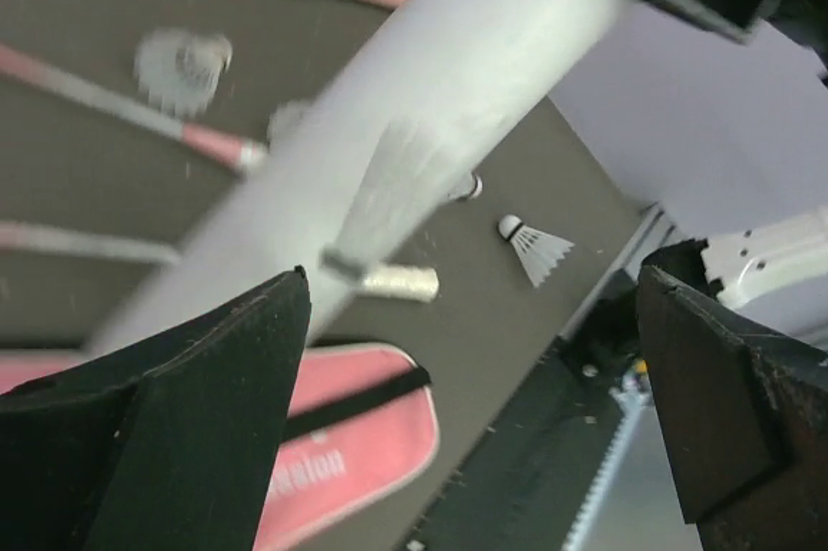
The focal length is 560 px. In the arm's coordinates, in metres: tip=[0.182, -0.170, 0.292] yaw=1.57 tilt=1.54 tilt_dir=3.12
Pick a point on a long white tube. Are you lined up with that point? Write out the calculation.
Long white tube: pixel (511, 10)
Where the gripper would land if it went straight down: (180, 474)
Error right in the image ≈ -0.001 m
Error up in the image ≈ 0.097 m
Image right, in the arm's axes = (cos(yaw), sin(yaw)) = (cos(1.57), sin(1.57)) = (0.001, 1.000)
Image up, in the arm's axes = (-sin(yaw), cos(yaw)) = (-1.000, 0.001)
Move = error right × image right + error up × image up = -0.001 × (0.001, 1.000) + 0.097 × (-1.000, 0.001) = (-0.097, -0.001) m
Goal = tip + move = (0.182, -0.170) + (-0.097, -0.001) = (0.085, -0.171) m
Distance to move = √((-0.097)² + (-0.001)²) = 0.097 m
Lined up (within 0.02 m)? 0.097 ≥ 0.02, so no
